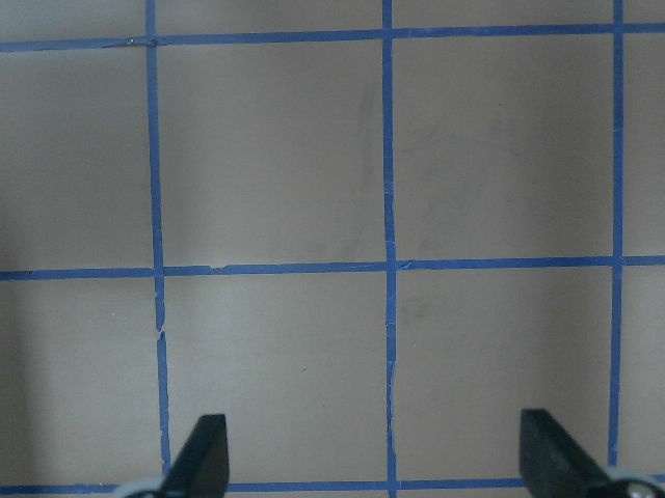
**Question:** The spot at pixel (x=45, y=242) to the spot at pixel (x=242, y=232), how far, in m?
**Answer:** 0.206 m.

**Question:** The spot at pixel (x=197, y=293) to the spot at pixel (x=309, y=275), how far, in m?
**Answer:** 0.117 m.

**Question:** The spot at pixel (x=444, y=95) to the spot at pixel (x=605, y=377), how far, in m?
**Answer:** 0.338 m.

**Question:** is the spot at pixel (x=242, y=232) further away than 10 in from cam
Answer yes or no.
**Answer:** Yes.

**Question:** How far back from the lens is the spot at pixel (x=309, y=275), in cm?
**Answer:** 50.1 cm.

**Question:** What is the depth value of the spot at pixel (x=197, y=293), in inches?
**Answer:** 19.8 in.

